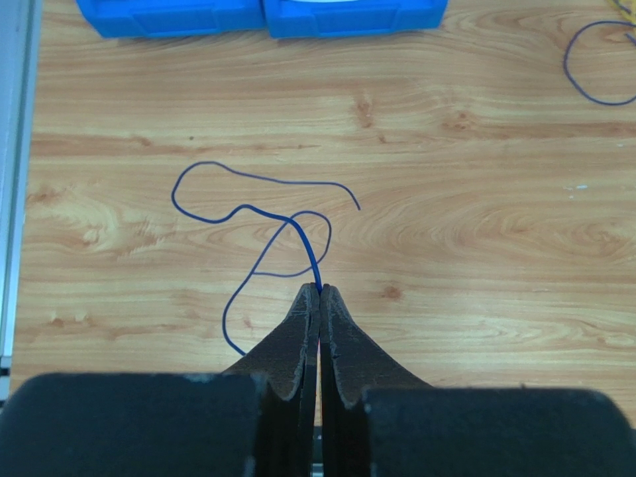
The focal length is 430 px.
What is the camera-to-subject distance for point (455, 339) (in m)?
0.376

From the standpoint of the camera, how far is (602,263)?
37.7 cm

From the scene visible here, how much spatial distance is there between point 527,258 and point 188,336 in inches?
12.28

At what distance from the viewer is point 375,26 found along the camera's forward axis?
38.2 cm

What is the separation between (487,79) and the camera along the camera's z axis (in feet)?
1.322

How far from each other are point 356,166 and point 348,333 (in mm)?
314

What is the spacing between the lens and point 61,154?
0.414 m

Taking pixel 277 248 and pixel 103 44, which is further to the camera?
pixel 103 44

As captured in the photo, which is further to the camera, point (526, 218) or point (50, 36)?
point (50, 36)

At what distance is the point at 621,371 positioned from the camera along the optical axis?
36.6cm

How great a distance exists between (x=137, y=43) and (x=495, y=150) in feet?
1.185

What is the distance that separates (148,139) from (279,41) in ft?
0.518

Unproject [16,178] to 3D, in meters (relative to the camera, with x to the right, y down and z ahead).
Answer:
(-0.320, -0.064, 0.456)

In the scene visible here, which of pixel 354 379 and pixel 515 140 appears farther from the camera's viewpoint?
pixel 515 140

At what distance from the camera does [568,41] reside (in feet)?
1.324

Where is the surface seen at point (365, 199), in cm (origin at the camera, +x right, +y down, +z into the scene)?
(4.4, -3.6, 39.5)

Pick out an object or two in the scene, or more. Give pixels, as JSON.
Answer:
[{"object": "thin blue cable", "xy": [261, 214]}]

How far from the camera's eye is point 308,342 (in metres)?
0.094
